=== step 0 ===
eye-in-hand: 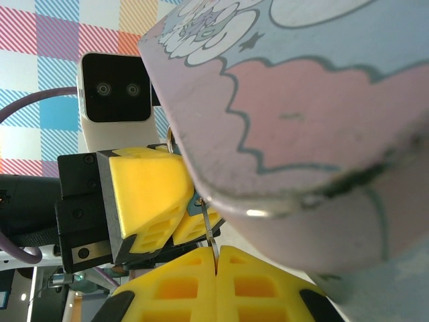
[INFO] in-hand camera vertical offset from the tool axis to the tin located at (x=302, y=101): 0.063 m up
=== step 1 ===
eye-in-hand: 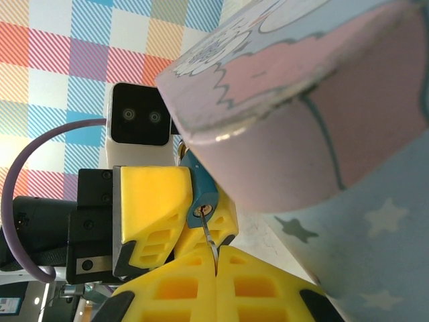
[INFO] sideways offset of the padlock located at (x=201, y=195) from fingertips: 0.005 m left
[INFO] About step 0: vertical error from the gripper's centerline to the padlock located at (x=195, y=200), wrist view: 0.014 m up
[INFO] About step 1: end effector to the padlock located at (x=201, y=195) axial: 0.017 m
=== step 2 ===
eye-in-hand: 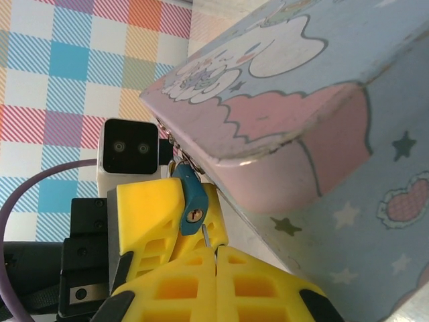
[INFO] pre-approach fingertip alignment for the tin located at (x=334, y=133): 0.023 m right, then 0.055 m up
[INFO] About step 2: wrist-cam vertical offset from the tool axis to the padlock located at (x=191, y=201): 0.007 m up
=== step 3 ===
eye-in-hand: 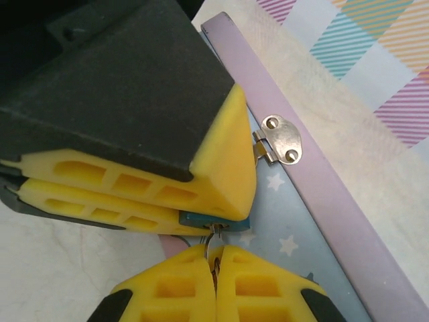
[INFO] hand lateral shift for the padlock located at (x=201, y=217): 0.005 m left
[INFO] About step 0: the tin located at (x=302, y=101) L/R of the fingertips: Right
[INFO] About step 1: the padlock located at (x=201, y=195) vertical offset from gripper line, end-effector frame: 0.016 m up
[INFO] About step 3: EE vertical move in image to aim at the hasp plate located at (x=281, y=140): Up
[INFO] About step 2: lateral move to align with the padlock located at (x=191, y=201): 0.010 m left
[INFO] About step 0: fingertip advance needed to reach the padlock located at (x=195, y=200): 0.017 m
